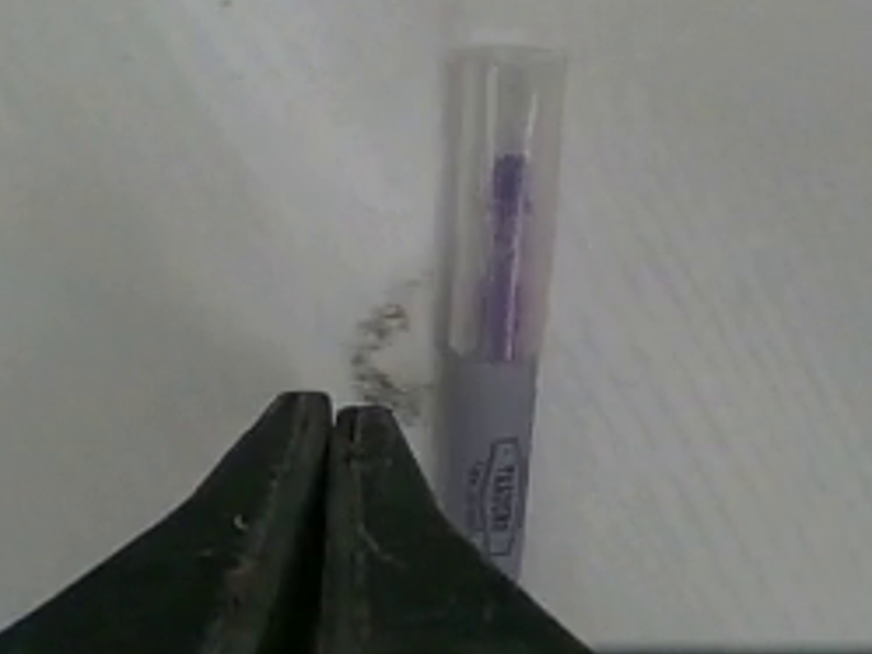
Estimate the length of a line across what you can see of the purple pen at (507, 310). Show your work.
Real span ≈ 1.3 cm
Opposite edges: (445, 308), (543, 312)
Span in pixels = sqrt((543 - 445)^2 + (312 - 308)^2) = 98 px
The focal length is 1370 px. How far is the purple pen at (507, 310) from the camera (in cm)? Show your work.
Depth = focal length * real span / span in pixels = 1370 * 1.3 / 98 = 18.2 cm
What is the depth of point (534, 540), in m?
0.19
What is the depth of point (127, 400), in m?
0.18
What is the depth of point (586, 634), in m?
0.20
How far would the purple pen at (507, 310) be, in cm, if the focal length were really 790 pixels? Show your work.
Depth = focal length * real span / span in pixels = 790 * 1.3 / 98 = 10.5 cm
